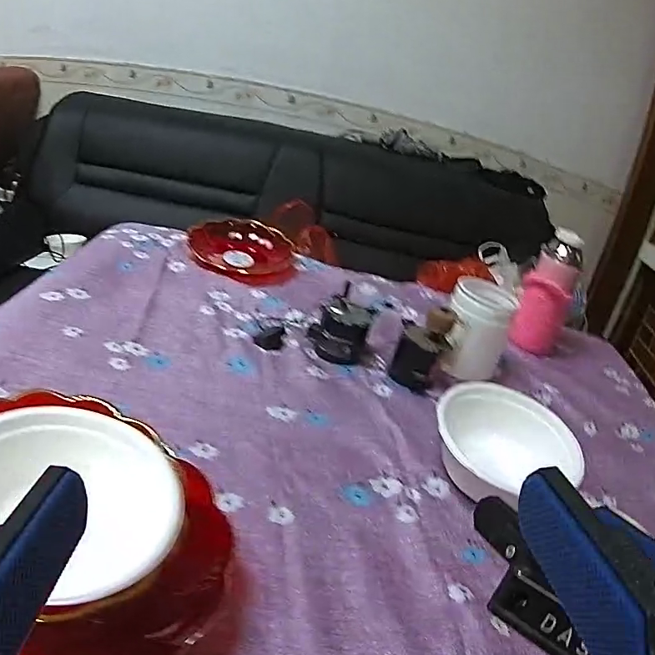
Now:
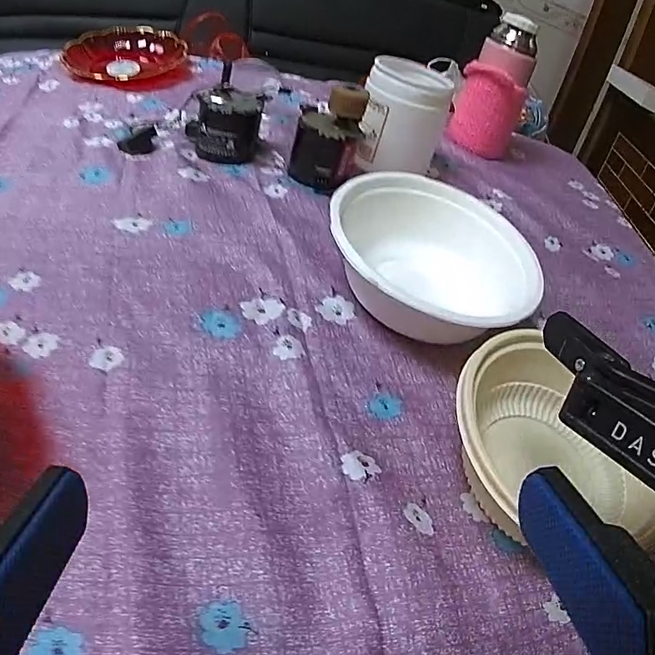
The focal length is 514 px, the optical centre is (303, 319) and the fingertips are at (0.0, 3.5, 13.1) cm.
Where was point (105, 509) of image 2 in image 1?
[295, 617]
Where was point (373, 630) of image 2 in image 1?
out of view
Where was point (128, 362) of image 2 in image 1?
[297, 519]
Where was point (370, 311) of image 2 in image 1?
[461, 489]
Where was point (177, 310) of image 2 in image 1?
[325, 483]
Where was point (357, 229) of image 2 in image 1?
[453, 427]
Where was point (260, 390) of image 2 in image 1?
[391, 542]
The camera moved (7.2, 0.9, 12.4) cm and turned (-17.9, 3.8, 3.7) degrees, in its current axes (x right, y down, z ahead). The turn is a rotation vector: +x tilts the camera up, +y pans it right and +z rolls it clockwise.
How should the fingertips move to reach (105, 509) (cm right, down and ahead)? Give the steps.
In image 1: (295, 617)
Lens distortion: too large to triangulate
Depth ≈ 20.5 cm
Right of the camera ≈ -8.8 cm
Down from the camera ≈ 8.5 cm
From the fingertips = (right, down, depth) - fingertips = (-8.8, 8.5, 20.5) - (0.0, 3.5, 13.1) = (-8.8, 5.0, 7.4) cm
Between the fingers? no
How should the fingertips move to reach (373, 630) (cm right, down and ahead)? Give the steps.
In image 1: out of view, so can't triangulate
Depth ≈ 18.9 cm
Right of the camera ≈ 3.0 cm
Down from the camera ≈ 13.3 cm
From the fingertips = (right, down, depth) - fingertips = (3.0, 13.3, 18.9) - (0.0, 3.5, 13.1) = (3.0, 9.8, 5.8) cm
Between the fingers? no
